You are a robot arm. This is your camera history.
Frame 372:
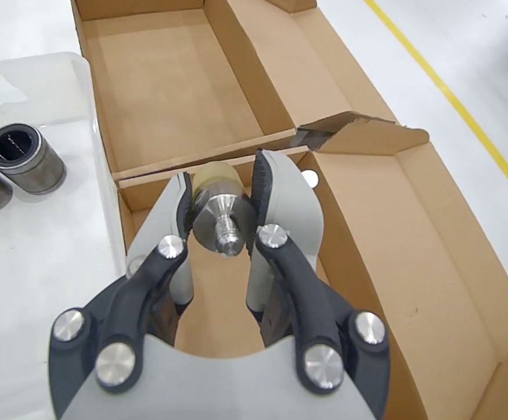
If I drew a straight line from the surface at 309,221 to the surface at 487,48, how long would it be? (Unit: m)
~2.87 meters
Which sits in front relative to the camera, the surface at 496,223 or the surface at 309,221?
The surface at 309,221.
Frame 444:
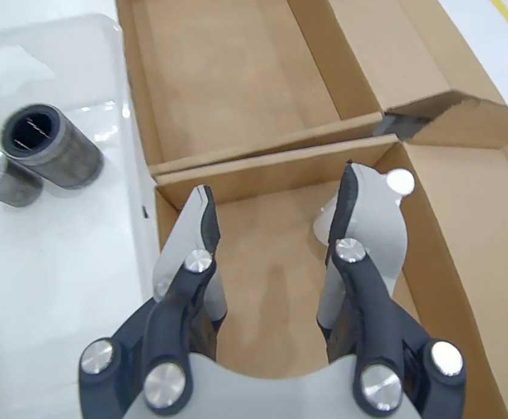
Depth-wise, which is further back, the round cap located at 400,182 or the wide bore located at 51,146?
That would be the wide bore.
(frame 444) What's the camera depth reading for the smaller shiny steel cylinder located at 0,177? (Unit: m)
The smaller shiny steel cylinder located at 0,177 sits about 0.25 meters away.
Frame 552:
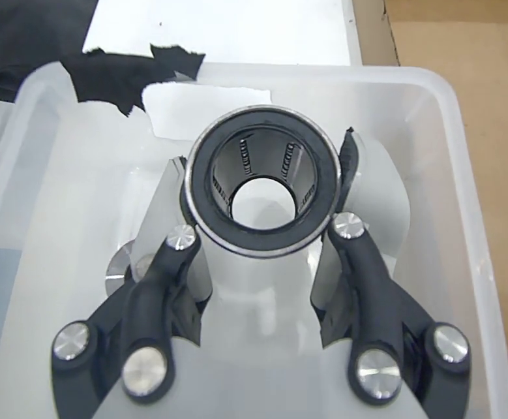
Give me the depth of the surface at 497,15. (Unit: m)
That's 0.24 meters.
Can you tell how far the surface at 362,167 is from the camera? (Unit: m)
Somewhere near 0.10 meters.
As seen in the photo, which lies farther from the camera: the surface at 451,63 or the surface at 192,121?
The surface at 451,63 is the more distant one.
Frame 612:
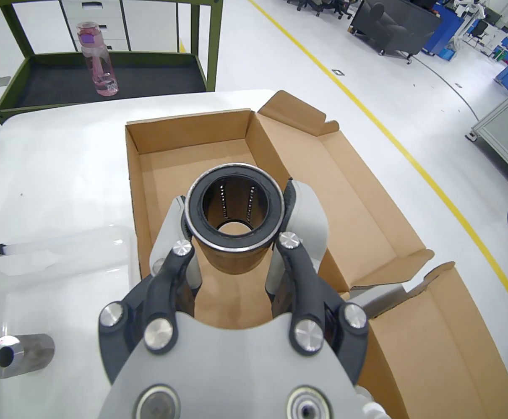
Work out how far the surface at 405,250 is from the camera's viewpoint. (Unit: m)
Roughly 0.38 meters from the viewpoint.
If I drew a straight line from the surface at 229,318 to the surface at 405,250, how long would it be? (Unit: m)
~0.34 meters
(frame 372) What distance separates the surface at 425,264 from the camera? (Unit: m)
Approximately 0.36 meters.
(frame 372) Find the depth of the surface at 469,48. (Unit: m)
It's roughly 1.89 meters from the lens.
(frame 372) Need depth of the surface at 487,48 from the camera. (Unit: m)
The depth is 1.98 meters.
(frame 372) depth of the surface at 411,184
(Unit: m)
The depth is 0.44 meters.
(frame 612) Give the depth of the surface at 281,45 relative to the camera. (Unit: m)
That's 2.07 meters.
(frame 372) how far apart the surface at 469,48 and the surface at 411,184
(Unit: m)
I get 2.26 meters.
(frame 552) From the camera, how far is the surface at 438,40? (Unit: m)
Close to 0.24 meters.
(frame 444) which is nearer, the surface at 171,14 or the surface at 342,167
Pretty sure it's the surface at 342,167.
